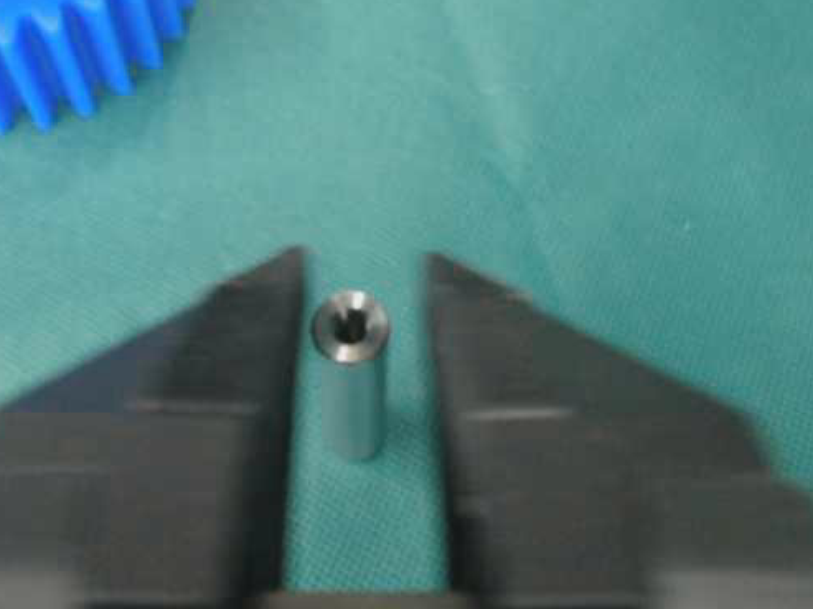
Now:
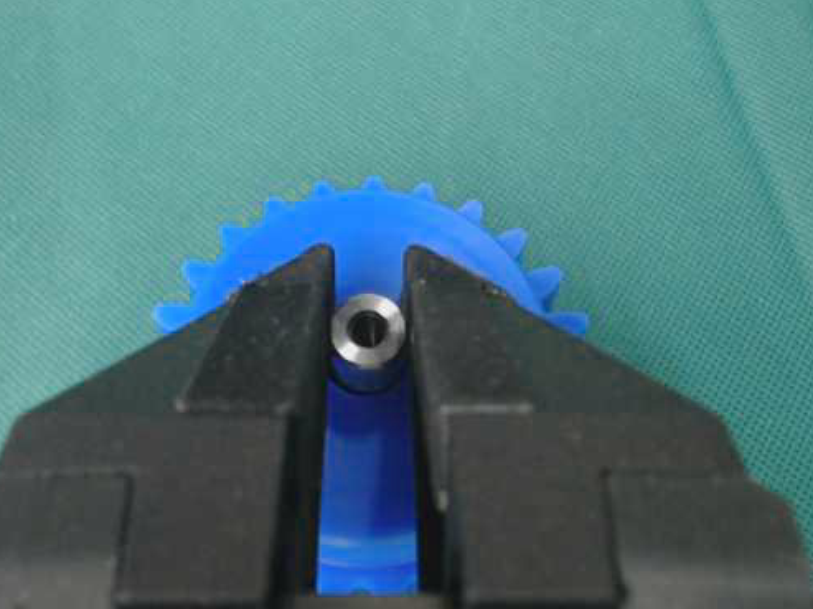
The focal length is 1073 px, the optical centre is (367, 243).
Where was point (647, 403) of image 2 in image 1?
on the gripper
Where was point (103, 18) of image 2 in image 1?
out of view
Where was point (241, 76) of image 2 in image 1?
out of view
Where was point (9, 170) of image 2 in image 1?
out of view
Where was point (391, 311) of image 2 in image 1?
moved
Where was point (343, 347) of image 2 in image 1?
moved
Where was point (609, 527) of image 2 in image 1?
on the gripper
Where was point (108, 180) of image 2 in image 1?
out of view
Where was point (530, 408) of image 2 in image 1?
on the gripper
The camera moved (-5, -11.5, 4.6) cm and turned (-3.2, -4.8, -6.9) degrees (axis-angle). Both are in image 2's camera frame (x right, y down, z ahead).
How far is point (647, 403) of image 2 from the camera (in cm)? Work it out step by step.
Same point in image 1: it moves with the camera, so can't triangulate
Estimated depth ≈ 9.9 cm
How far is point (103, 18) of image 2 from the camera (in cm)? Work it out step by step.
Same point in image 1: out of view, so can't triangulate
Estimated depth ≈ 25.2 cm
